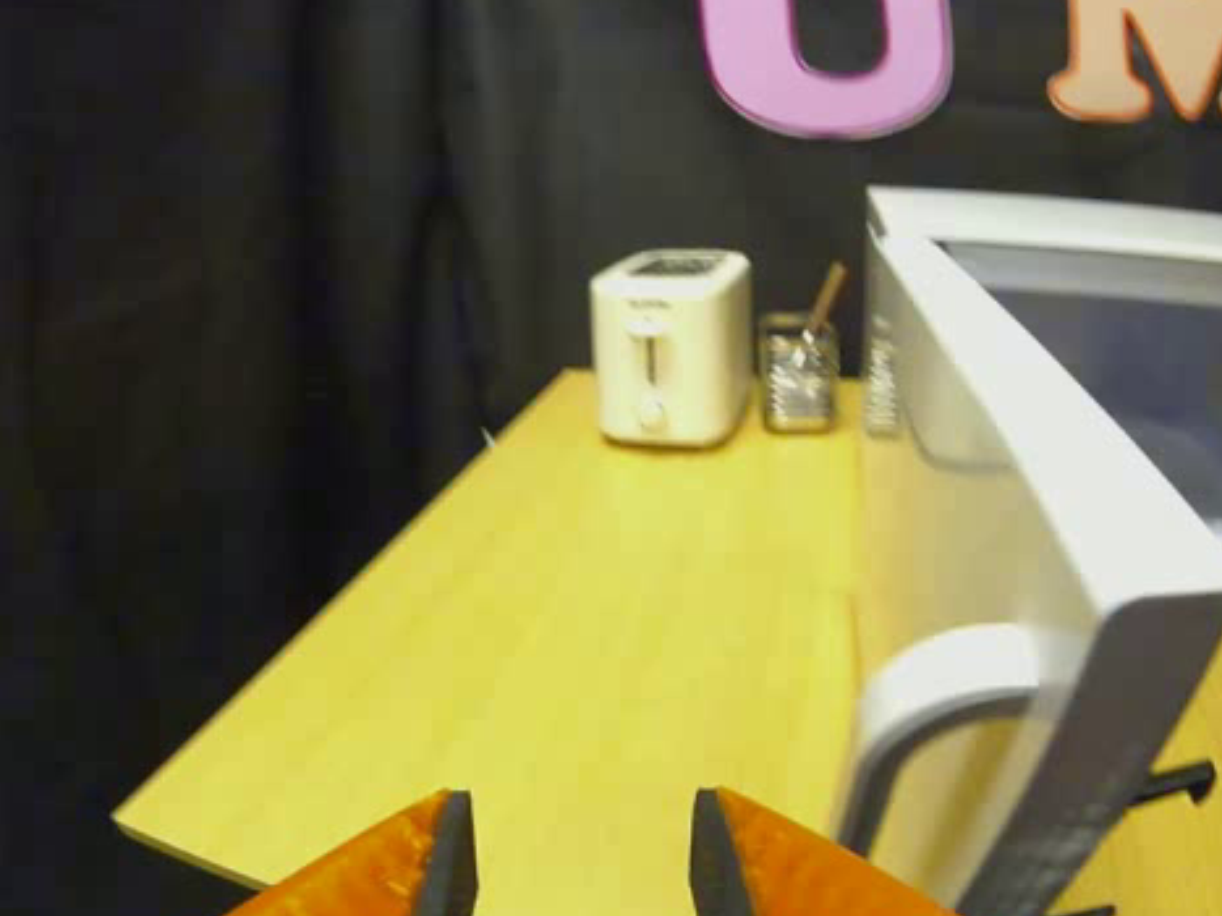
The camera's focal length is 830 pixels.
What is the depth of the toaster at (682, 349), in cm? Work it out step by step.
Actual size ≈ 13.8 cm
Edge pixels: (592, 349), (749, 349)
Size in the image = 749 − 592 = 157 px
Depth = focal length × actual size ÷ size in the image = 830 × 13.8 ÷ 157 = 73.0 cm
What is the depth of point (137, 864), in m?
0.595
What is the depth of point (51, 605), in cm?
55.3
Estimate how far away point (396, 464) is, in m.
1.010
